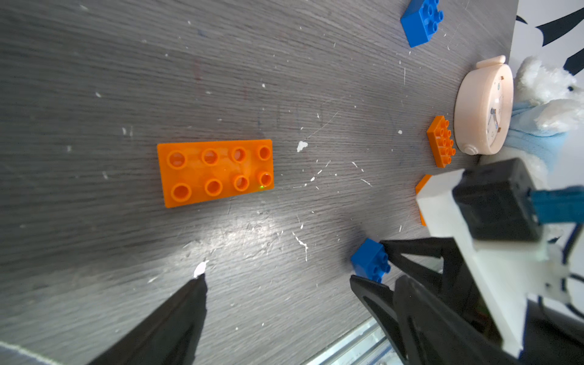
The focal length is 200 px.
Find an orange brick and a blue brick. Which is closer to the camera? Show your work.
Orange brick: pixel (205, 170), depth ≈ 11.4 cm
Blue brick: pixel (370, 257), depth ≈ 20.3 cm
Comparison: 11.4 < 20.3
Closer: orange brick
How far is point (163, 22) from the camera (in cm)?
10.4
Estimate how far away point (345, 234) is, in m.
0.205
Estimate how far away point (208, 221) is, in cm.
12.9
